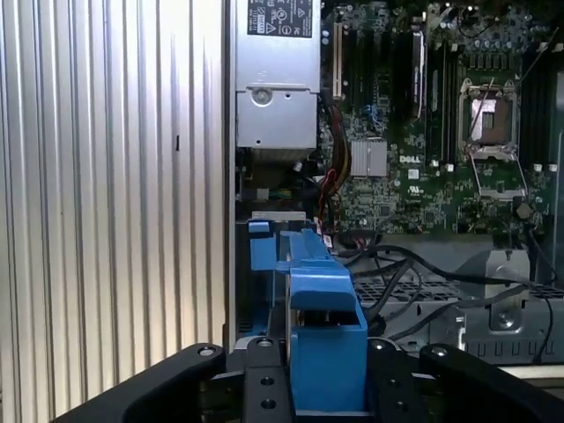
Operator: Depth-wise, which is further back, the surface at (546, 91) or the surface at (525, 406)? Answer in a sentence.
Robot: When the surface at (546, 91) and the surface at (525, 406) are compared by camera distance, the farther is the surface at (546, 91).
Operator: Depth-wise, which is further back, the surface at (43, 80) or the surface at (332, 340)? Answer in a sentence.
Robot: When the surface at (43, 80) and the surface at (332, 340) are compared by camera distance, the farther is the surface at (43, 80).
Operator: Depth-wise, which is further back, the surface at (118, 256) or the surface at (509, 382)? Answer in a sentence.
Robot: When the surface at (118, 256) and the surface at (509, 382) are compared by camera distance, the farther is the surface at (118, 256).
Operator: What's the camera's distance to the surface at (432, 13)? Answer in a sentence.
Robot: The range from the camera to the surface at (432, 13) is 43.0 cm.
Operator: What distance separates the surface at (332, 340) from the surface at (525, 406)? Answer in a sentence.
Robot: The distance from the surface at (332, 340) to the surface at (525, 406) is 5.0 cm.
